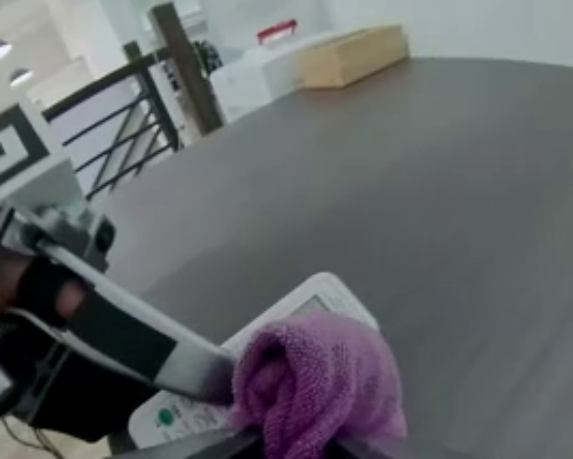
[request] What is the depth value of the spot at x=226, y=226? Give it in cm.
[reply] ~32.4 centimetres
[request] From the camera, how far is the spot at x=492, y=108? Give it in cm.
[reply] ~37.0 centimetres
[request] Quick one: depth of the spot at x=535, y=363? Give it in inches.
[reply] ~5.0 inches
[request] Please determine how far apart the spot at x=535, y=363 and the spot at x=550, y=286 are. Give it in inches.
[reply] ~2.2 inches
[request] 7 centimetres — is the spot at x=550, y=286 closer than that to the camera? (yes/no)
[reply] no
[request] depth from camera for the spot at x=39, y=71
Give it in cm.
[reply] ~340.1 centimetres
